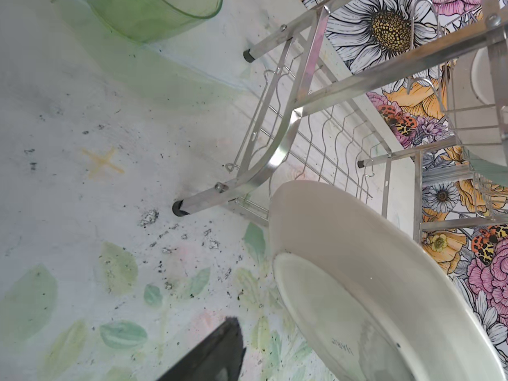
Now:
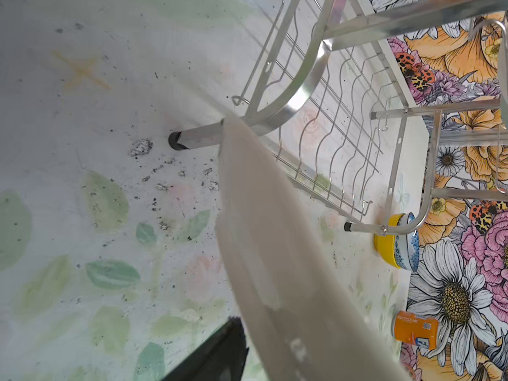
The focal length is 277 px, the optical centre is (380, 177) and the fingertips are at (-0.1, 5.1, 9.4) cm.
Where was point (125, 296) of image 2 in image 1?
[133, 356]
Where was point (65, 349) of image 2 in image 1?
out of view
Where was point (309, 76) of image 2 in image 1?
[285, 139]
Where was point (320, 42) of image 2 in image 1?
[292, 111]
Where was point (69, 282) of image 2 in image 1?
[85, 344]
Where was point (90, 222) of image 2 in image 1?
[104, 288]
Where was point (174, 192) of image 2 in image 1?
[177, 254]
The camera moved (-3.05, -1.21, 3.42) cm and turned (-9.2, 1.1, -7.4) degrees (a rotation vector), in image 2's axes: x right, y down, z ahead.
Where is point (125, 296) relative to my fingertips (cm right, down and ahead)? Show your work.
In image 1: (133, 356)
Lens distortion: small, but non-square pixels can throw off triangulation
Depth ≈ 22.2 cm
Right of the camera ≈ -20.5 cm
Down from the camera ≈ 9.0 cm
From the fingertips = (right, down, depth) − fingertips = (-20.5, 9.0, 22.2) − (-0.1, 5.1, 9.4) = (-20.4, 3.9, 12.8) cm
Would closing now pinch that exact spot? no
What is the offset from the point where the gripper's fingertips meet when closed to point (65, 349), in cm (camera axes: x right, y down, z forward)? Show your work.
In image 1: out of view, so can't triangulate
Depth ≈ 19.3 cm
Right of the camera ≈ -22.0 cm
Down from the camera ≈ 11.3 cm
From the fingertips = (right, down, depth) − fingertips = (-22.0, 11.3, 19.3) − (-0.1, 5.1, 9.4) = (-21.9, 6.2, 9.9) cm
Would closing now pinch that exact spot? no
